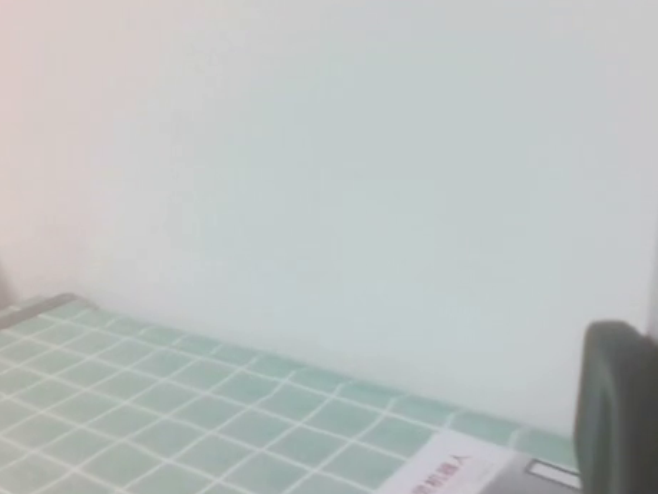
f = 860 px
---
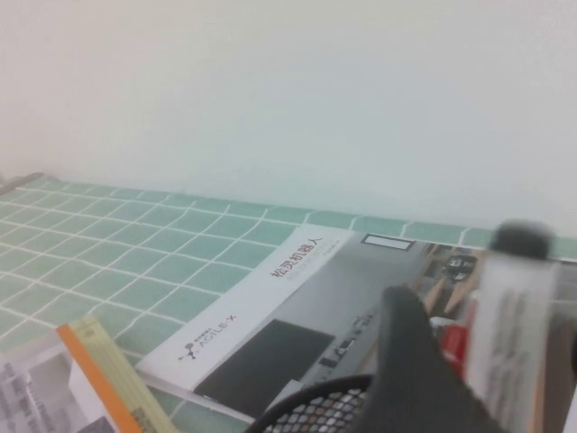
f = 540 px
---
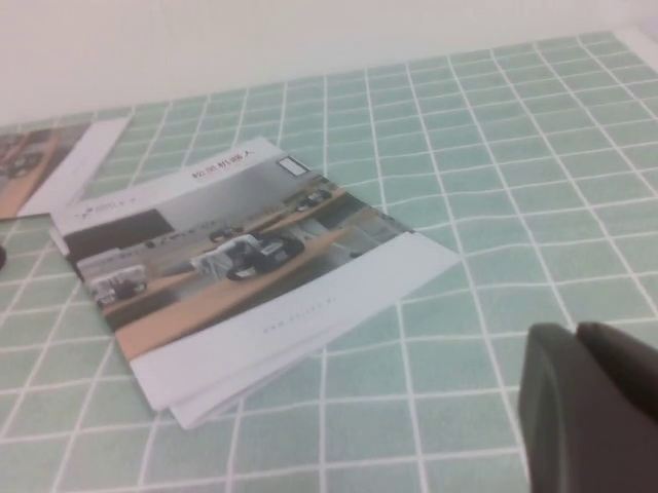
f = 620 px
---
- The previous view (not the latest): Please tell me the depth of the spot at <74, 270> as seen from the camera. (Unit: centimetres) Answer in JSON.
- {"estimate_cm": 49.9}
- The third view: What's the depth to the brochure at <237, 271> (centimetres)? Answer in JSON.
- {"estimate_cm": 44.7}
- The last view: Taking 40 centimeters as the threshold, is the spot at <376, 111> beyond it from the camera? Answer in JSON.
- {"estimate": true}
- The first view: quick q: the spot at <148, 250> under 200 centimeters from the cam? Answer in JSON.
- {"estimate": true}
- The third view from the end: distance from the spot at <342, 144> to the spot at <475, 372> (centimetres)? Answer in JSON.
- {"estimate_cm": 18.2}
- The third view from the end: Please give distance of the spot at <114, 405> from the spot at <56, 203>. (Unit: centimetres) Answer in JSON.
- {"estimate_cm": 25.1}
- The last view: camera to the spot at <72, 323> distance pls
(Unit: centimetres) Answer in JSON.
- {"estimate_cm": 44.2}
